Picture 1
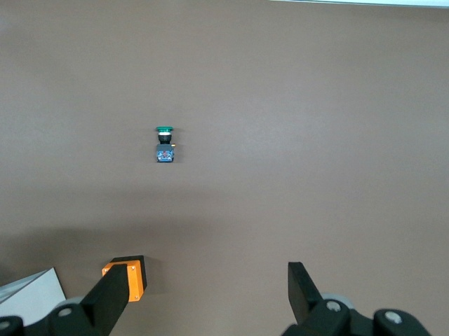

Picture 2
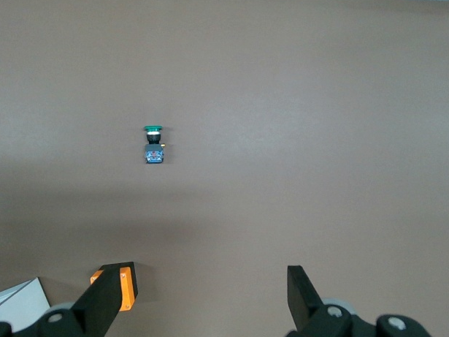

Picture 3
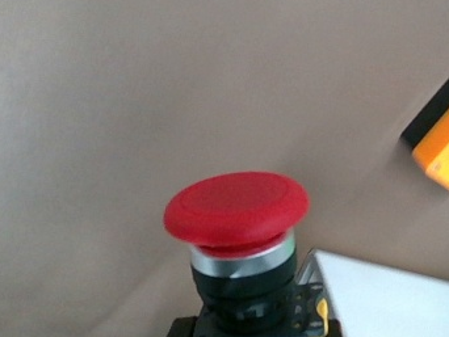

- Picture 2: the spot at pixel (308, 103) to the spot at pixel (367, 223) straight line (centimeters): 31.4
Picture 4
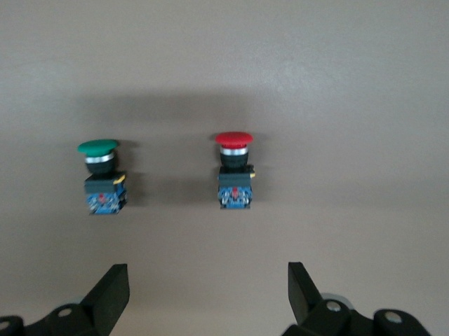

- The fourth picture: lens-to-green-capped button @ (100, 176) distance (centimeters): 29.9
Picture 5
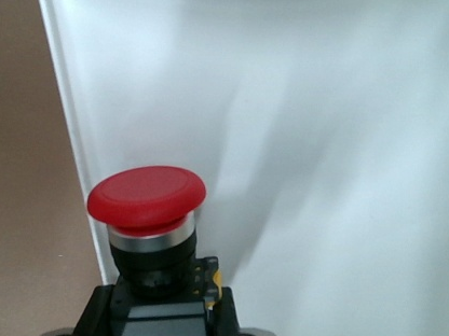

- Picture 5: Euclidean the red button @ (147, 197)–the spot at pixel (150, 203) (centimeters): 0.3
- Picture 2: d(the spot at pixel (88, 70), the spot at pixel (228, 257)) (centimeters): 51.1
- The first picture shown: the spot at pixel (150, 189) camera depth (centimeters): 63.0
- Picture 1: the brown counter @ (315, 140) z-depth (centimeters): 63.3
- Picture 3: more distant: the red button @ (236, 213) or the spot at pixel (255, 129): spot at pixel (255, 129)
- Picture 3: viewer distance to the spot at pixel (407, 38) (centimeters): 40.5
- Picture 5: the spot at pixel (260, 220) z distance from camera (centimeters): 25.3
